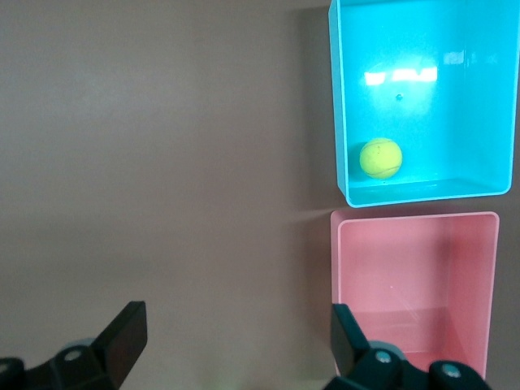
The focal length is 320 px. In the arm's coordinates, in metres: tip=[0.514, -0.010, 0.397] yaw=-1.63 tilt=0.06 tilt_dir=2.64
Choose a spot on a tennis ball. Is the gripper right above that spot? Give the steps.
Tennis ball: at (382, 156)
Where the gripper would land: (259, 192)
Gap right in the image ≈ 0.195 m
Gap up in the image ≈ 0.065 m
Image right, in the arm's axes = (cos(yaw), sin(yaw)) = (cos(-1.63), sin(-1.63)) = (-0.059, -0.998)
Image up, in the arm's axes = (-sin(yaw), cos(yaw)) = (0.998, -0.059)
Move = gap right × image right + gap up × image up = 0.195 × (-0.059, -0.998) + 0.065 × (0.998, -0.059) = (0.053, -0.198) m
New position = tip + move = (0.514, -0.010) + (0.053, -0.198) = (0.567, -0.208) m
Length of the move = √(0.053² + (-0.198)²) = 0.205 m
Lined up (within 0.02 m)? 0.205 ≥ 0.02, so no
